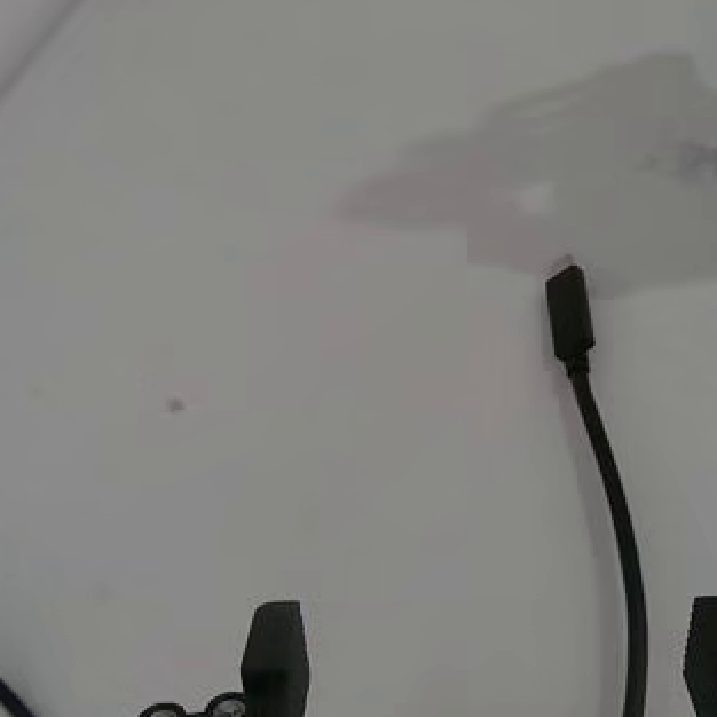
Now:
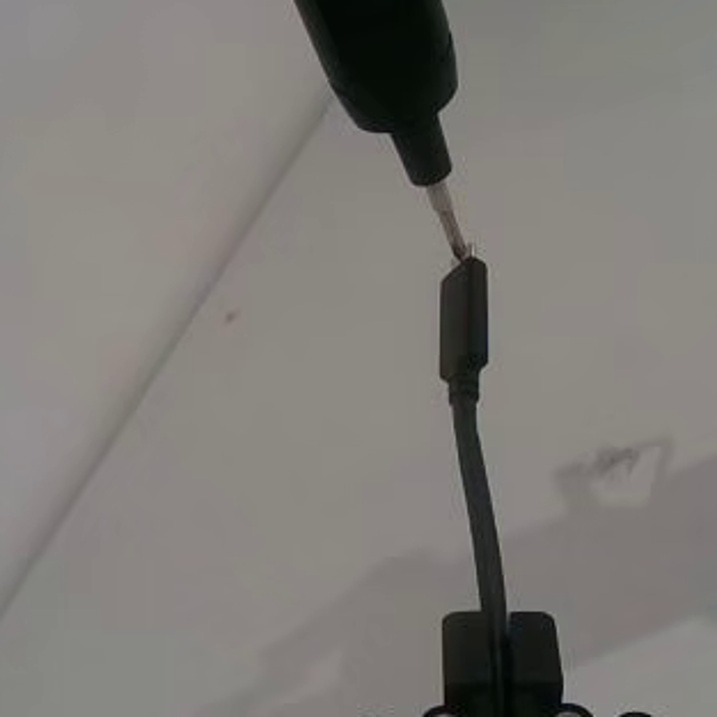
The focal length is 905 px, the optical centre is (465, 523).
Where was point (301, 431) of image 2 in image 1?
[319, 53]
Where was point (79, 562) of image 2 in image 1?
[22, 162]
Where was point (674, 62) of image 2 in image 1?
out of view
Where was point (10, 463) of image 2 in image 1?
out of view
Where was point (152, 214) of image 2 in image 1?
out of view
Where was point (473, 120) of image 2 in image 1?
out of view
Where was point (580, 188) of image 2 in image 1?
out of view
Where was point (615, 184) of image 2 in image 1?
out of view
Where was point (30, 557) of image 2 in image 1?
out of view
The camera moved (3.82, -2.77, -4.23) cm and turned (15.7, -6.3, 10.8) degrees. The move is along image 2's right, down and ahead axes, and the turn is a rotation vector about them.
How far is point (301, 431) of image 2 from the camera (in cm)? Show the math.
Match in image 1: (319, 53)
Lens distortion: small
Corrected for the turn = (319, 53) rotated by (-15.7, 6.3, -10.8) degrees = (374, 360)
Parallax in x = 374 - 301 = 73 px
Pixels from centre = 374 - 465 = -91 px
Depth = (focal length * move right - pixels from centre * move ahead) / parallax = (905 * 3.82 - (-91) * (-4.23)) / 73 = (3457.1 - 384.93) / 73 = 3072.17 / 73 = 42.1 cm
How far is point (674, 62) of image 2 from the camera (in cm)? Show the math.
Match in image 1: out of view, so can't triangulate
Depth ~ 59.1 cm
